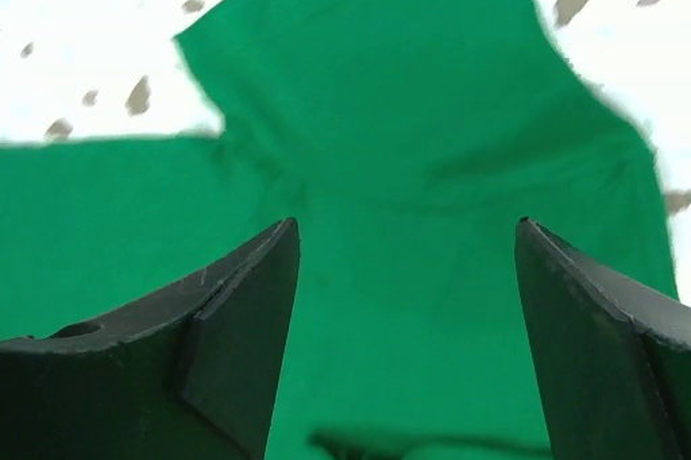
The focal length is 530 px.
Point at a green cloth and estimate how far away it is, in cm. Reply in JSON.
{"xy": [401, 103], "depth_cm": 25.3}
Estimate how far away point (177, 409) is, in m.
0.072
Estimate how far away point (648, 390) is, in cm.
6.7
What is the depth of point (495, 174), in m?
0.248
